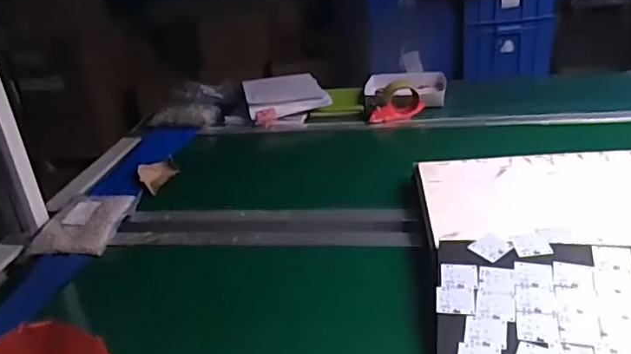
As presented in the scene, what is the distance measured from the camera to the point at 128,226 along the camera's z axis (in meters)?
1.005

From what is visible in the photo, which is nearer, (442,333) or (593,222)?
(442,333)

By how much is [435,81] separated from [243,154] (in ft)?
1.799

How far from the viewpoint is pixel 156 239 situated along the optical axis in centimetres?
97.5

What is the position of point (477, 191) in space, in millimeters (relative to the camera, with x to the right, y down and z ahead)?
(270, 24, 946)

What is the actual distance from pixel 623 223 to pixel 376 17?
162.5 cm

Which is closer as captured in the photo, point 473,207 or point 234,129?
point 473,207

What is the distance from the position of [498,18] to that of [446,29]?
0.203 meters

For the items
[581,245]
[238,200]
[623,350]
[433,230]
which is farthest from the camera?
[238,200]

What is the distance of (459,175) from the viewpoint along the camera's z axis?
0.999m

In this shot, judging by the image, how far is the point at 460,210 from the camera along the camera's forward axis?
0.900 meters

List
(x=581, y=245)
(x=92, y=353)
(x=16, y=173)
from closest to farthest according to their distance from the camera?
(x=92, y=353) < (x=581, y=245) < (x=16, y=173)

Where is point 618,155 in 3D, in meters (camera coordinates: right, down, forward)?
(0.532, -0.037, 1.007)

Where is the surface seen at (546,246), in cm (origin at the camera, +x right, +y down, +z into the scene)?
(31.6, 9.6, 78.0)

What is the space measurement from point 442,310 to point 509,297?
0.283ft

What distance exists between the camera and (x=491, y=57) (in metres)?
2.343

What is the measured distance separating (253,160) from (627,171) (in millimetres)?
833

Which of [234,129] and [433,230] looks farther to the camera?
[234,129]

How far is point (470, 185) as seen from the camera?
0.964 meters

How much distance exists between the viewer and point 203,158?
4.454 feet

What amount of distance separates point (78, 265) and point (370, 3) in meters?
1.703

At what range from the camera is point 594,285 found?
718 mm

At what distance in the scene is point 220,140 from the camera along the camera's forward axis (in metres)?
1.397
